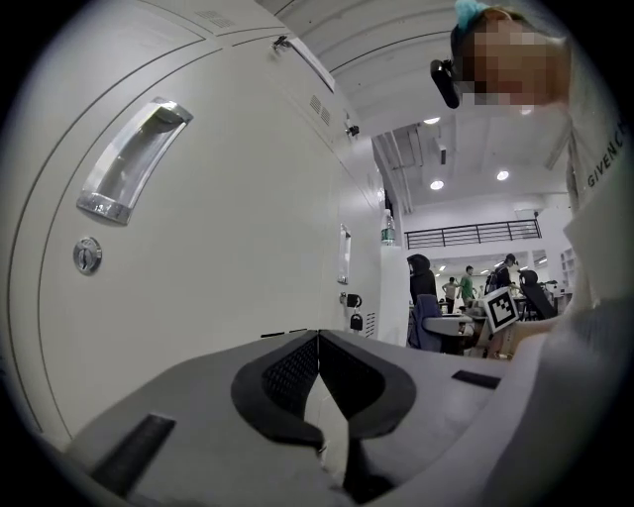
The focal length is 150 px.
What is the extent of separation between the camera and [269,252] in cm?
14.6

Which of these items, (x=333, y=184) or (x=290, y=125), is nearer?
(x=290, y=125)

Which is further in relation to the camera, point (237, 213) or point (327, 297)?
point (327, 297)

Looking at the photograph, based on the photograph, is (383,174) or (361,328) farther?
(383,174)

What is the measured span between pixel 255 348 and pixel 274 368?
0.022 m

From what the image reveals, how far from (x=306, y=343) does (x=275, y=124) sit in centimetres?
24.5

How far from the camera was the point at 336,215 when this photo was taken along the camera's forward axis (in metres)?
0.260

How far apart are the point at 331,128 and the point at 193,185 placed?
1.105 ft

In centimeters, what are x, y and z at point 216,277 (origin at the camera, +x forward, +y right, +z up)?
(10.3, -7.9, -1.9)

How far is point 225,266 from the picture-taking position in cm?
10.9

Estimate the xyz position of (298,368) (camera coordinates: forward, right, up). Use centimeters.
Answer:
(7.8, -1.2, -7.2)

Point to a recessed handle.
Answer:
(128, 163)

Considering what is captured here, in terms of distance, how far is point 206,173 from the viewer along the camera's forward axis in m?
0.097

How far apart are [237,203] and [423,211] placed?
6.972 meters

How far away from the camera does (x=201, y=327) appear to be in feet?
0.288

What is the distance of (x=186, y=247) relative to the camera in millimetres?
86

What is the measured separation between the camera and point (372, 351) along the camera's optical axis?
72 millimetres

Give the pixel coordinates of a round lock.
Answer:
[88,255]

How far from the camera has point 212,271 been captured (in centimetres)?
10.1
